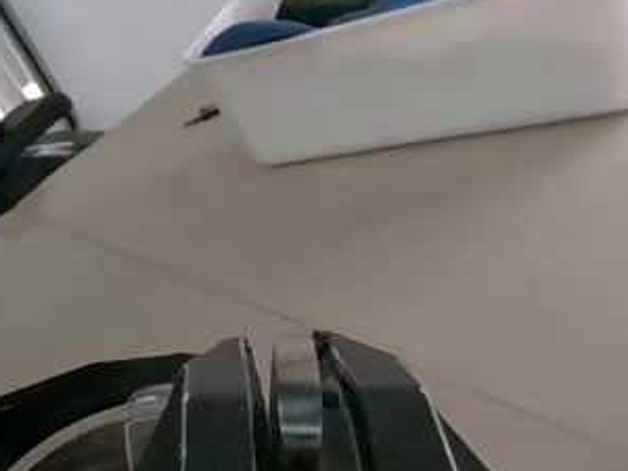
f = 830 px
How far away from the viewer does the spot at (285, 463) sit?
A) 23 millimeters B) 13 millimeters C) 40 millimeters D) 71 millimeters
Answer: D) 71 millimeters
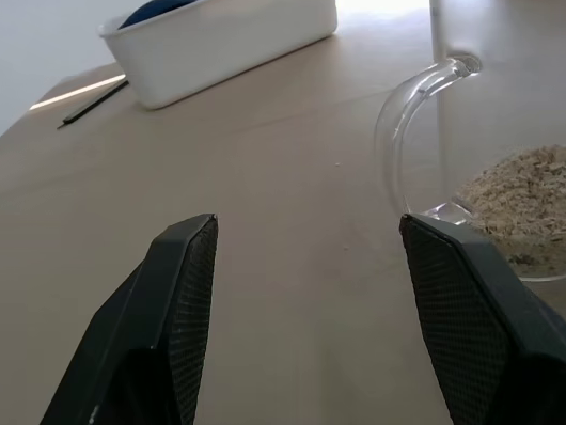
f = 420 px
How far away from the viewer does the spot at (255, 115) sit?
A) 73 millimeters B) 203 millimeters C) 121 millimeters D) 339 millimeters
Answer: D) 339 millimeters
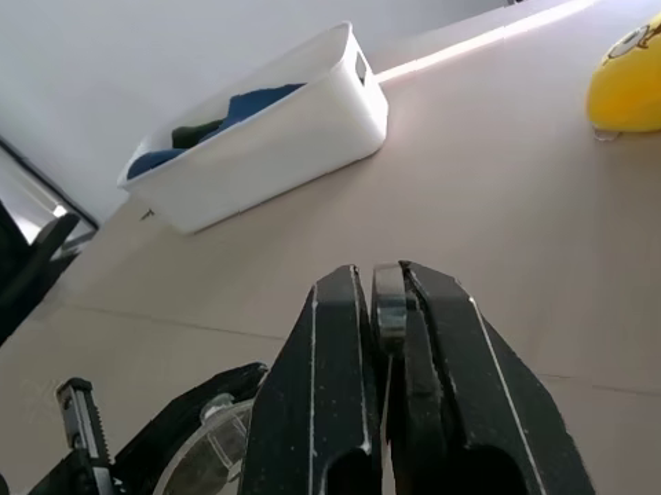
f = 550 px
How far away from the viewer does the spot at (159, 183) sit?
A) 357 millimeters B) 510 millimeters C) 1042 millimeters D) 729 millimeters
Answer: B) 510 millimeters
